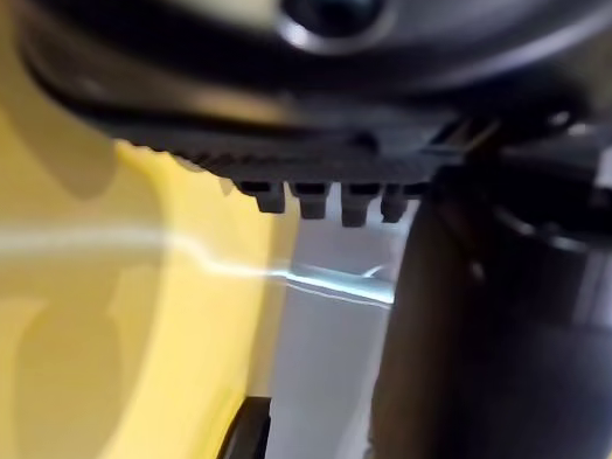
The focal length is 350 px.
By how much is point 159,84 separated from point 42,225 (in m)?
0.071

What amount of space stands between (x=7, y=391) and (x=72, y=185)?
60 mm

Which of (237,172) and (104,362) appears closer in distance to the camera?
(237,172)

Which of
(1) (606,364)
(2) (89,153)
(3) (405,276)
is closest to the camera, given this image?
(1) (606,364)

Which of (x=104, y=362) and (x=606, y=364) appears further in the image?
(x=104, y=362)

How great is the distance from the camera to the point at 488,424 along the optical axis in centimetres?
4.8

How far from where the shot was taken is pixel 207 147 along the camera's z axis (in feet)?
0.209

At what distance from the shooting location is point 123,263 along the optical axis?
137 mm

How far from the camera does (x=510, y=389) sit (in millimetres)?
46

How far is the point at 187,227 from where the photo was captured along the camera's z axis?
179 millimetres

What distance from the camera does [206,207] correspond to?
195mm

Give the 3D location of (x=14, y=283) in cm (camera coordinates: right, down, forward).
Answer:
(-7.4, 1.4, 9.5)

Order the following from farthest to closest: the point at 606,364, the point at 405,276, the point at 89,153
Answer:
the point at 89,153, the point at 405,276, the point at 606,364

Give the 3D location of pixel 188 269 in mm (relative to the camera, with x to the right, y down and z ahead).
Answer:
(-61, 21, 190)

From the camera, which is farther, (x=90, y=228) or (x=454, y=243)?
(x=90, y=228)

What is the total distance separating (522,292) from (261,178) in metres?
0.059

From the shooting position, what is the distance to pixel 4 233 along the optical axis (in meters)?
0.089

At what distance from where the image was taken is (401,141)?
0.184 ft

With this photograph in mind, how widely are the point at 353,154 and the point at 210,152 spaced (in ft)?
0.086

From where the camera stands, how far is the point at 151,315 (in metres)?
0.165

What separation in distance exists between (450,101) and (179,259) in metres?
0.158

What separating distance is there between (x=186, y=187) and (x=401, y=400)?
0.140 meters

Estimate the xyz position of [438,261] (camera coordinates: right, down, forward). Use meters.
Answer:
(0.021, 0.005, 0.053)
